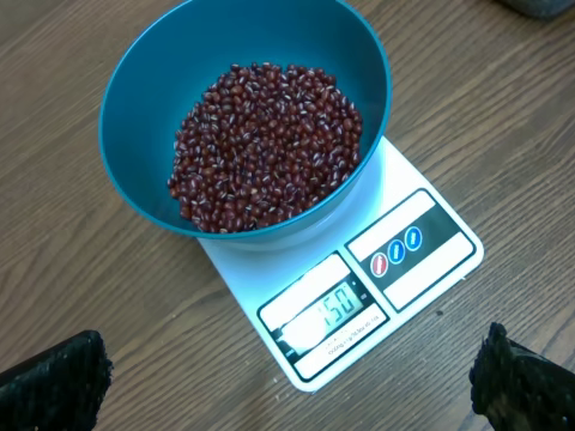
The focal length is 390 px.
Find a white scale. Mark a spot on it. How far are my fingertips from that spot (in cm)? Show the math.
Where the fingertips would meet: at (294, 354), depth ≈ 9.5 cm
White scale: at (330, 286), depth ≈ 25.5 cm
Forward = object depth - fingertip depth = 25.5 - 9.5 = 16.0 cm
Right of the fingertips ≈ 2.2 cm
Down from the fingertips ≈ 1.2 cm
Straight-line distance = sqrt(forward^2 + right^2 + down^2) = sqrt(16.0^2 + 2.2^2 + 1.2^2) = 16.2 cm
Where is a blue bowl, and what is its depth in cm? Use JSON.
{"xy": [216, 34], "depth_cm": 26.2}
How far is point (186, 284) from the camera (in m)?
0.29
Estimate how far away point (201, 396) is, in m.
0.26
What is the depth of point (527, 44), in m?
0.32
